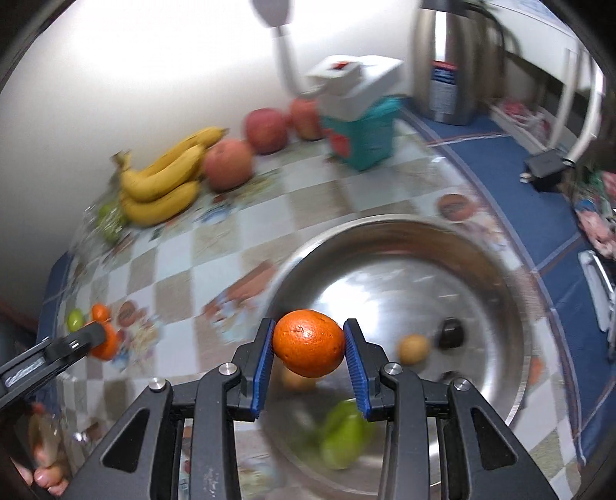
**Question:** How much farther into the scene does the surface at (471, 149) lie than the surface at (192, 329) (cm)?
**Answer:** Roughly 3.7 cm.

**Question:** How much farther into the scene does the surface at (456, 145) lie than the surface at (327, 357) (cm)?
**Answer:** Roughly 16.8 cm.

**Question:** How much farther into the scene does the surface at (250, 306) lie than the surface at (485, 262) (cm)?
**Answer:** Roughly 6.1 cm.

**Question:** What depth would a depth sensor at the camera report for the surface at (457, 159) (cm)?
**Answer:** It's about 25.4 cm away.

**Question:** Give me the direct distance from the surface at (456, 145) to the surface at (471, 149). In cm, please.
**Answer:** Roughly 2.5 cm.

